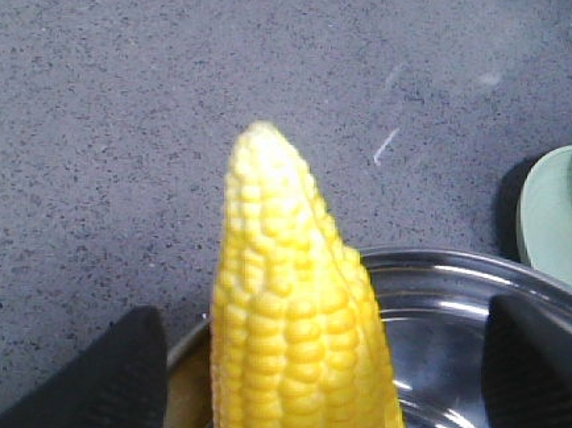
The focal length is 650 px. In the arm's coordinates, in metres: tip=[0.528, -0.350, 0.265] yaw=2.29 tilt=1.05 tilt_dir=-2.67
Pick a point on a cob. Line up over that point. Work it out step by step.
Cob: pixel (301, 353)
Spot straight below the gripper: (283, 377)
Offset right in the image: about 0.003 m
Offset up in the image: about 0.004 m
Image right, in the arm's axes = (cos(yaw), sin(yaw)) = (cos(2.29), sin(2.29)) = (-0.659, 0.752)
Image up, in the arm's axes = (-sin(yaw), cos(yaw)) = (-0.752, -0.659)
Move = offset right * image right + offset up * image up = 0.003 * (-0.659, 0.752) + 0.004 * (-0.752, -0.659) = (-0.005, 0.000) m
Goal = tip + move = (0.528, -0.350) + (-0.005, 0.000) = (0.523, -0.350) m
Length of the move = sqrt((-0.005)^2 + 0.000^2) = 0.005 m
Lined up before moving (within 0.02 m)? 0.005 < 0.02, so yes
